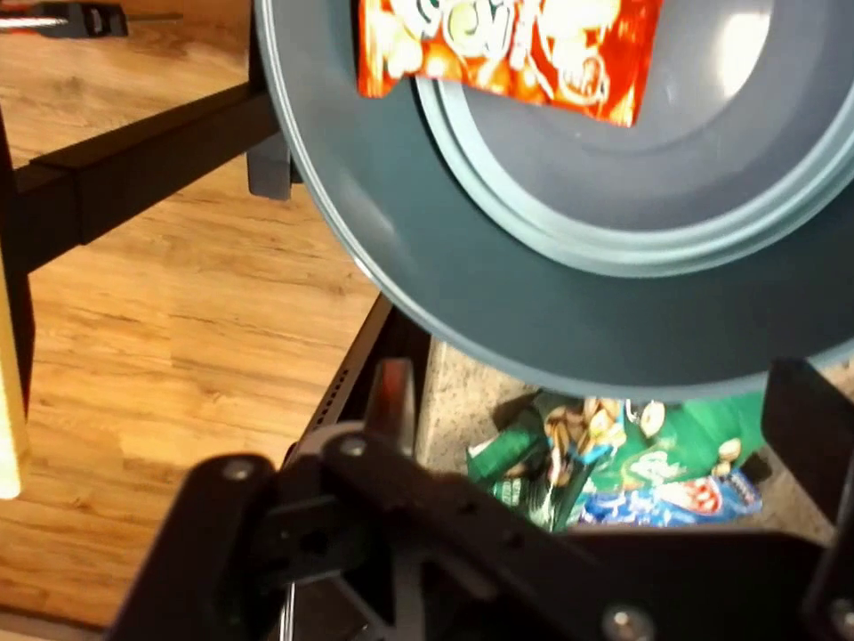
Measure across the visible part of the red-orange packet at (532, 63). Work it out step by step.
Physical size ≈ 13.1 cm
Edge pixels: (358, 63), (648, 63)
Size in pixels = 648 − 358 = 290 px
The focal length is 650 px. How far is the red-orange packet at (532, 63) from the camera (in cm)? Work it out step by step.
Depth = focal length × physical size / size in pixels = 650 × 13.1 / 290 = 29.4 cm
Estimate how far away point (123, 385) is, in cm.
160.7
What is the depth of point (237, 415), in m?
1.608
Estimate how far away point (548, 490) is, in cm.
39.8
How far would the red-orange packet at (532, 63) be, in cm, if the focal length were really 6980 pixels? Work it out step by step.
Depth = focal length × physical size / size in pixels = 6980 × 13.1 / 290 = 315.3 cm
